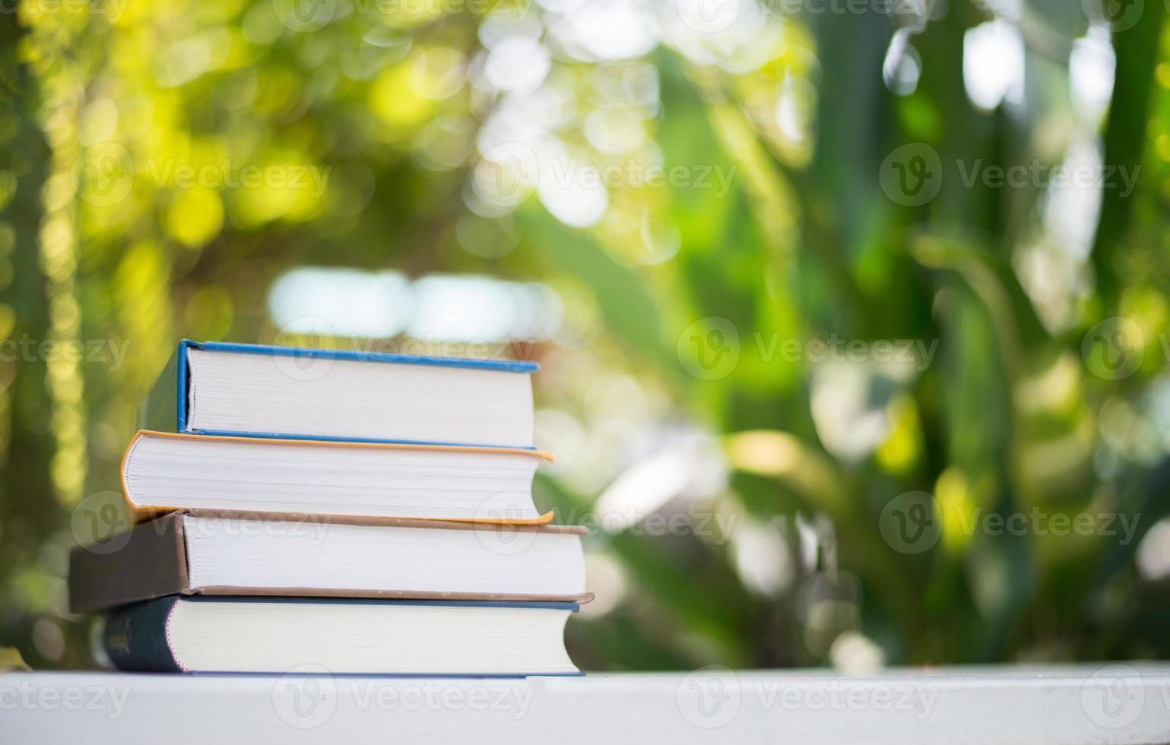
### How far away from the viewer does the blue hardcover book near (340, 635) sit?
57.3 cm

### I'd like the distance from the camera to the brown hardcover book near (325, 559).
57.2 cm

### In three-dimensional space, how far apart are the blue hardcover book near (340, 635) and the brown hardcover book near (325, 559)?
2.8 cm

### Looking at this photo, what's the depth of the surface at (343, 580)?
57.3 cm

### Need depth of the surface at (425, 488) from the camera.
60.1 cm

